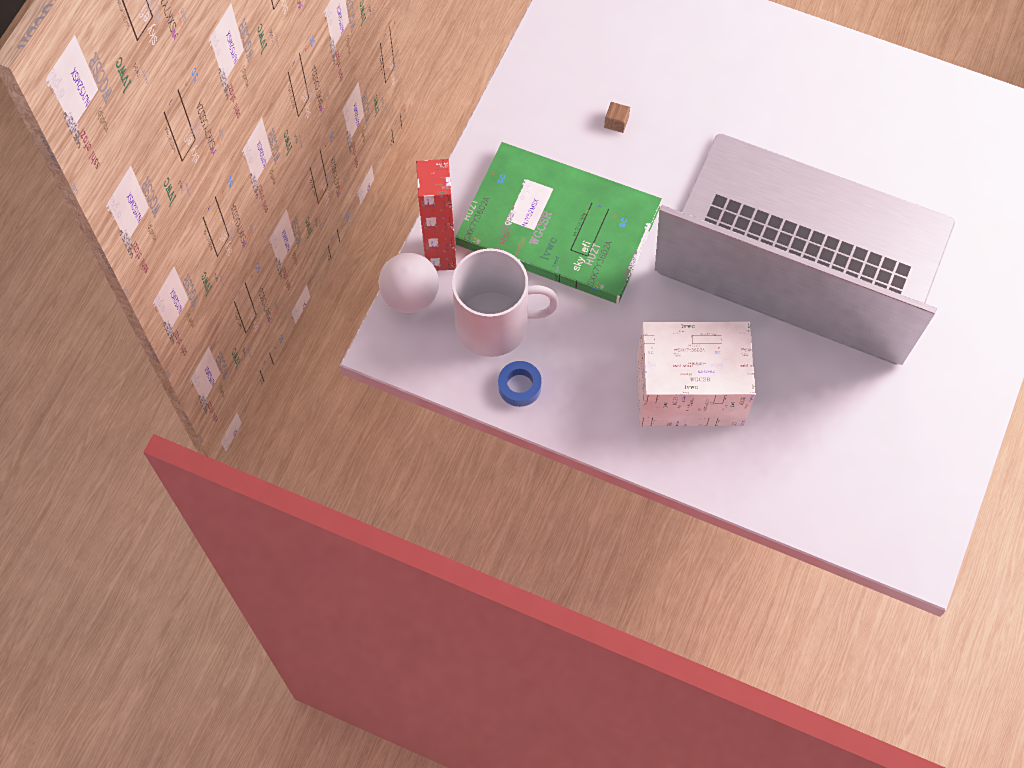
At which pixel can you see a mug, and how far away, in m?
(494,293), 1.957 m

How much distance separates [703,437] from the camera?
1884 mm

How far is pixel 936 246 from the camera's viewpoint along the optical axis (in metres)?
1.97

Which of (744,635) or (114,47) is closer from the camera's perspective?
(114,47)

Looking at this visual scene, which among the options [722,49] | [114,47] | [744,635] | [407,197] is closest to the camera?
[114,47]

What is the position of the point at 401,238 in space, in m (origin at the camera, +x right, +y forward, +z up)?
(-0.197, 2.768, 0.259)

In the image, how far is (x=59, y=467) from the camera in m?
2.60

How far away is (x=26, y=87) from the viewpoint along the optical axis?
158.0cm

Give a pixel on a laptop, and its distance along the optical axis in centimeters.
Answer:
[815,232], 198.1 centimeters

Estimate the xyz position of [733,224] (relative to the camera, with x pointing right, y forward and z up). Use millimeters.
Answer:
(283, 1987, 204)

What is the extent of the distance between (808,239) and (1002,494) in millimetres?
824

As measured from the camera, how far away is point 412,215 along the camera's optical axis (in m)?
2.79

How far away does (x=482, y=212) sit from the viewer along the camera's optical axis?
1983mm

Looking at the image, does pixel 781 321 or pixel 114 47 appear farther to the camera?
pixel 781 321

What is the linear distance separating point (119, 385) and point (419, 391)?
0.93m

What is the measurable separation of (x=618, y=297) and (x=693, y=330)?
0.464 feet

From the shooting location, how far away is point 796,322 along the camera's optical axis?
6.321 feet

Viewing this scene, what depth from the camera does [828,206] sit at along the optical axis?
199.7 cm

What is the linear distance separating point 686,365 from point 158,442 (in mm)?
650
